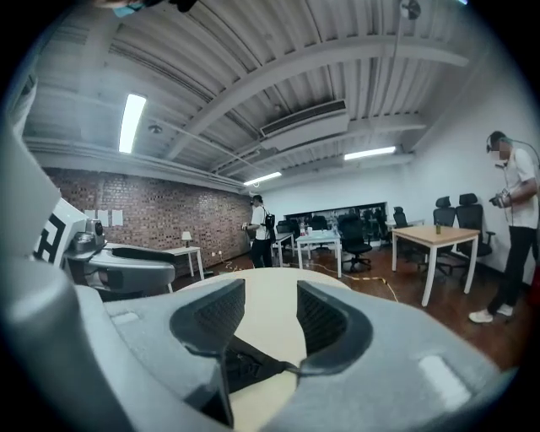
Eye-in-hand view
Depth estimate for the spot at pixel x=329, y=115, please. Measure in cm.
153 centimeters

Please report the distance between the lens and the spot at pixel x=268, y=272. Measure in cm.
92 centimeters

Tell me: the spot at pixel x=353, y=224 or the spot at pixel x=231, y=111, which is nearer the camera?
the spot at pixel x=231, y=111

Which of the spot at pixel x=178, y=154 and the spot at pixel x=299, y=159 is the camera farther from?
the spot at pixel x=299, y=159

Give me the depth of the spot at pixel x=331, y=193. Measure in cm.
392 centimeters

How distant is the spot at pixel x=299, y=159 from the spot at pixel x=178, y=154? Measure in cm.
330 centimeters

